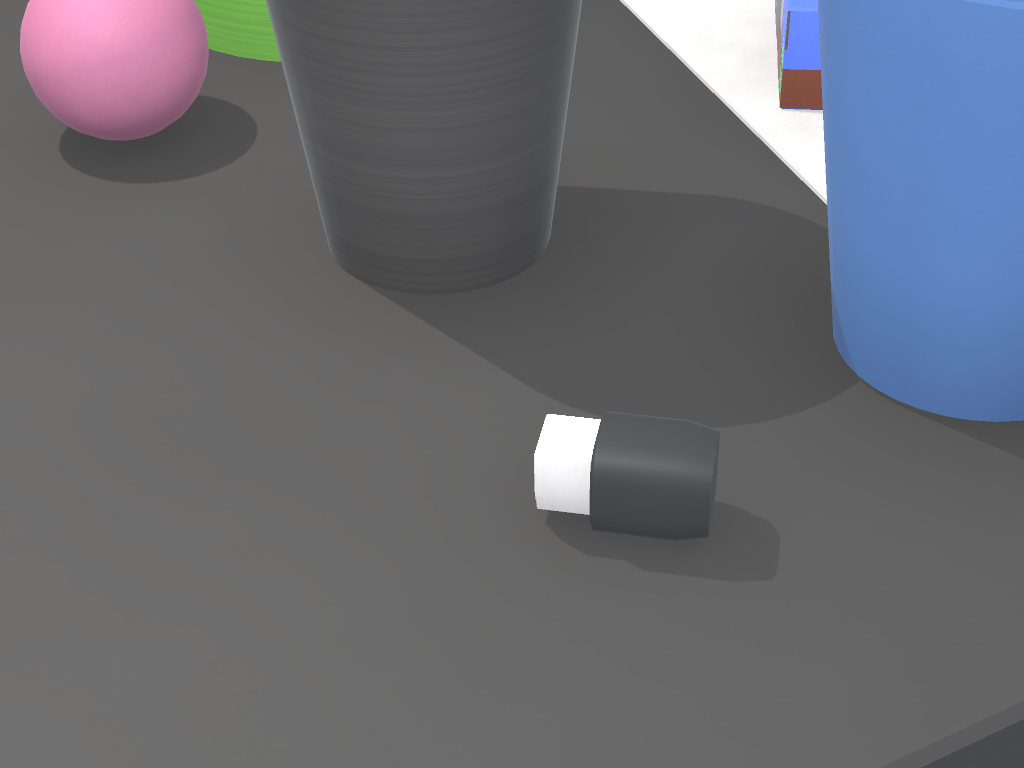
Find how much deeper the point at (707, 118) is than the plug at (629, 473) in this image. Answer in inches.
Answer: about 5.9 inches
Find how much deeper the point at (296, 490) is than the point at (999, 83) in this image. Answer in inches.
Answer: about 1.7 inches
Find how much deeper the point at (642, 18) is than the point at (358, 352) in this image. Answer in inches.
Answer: about 5.4 inches
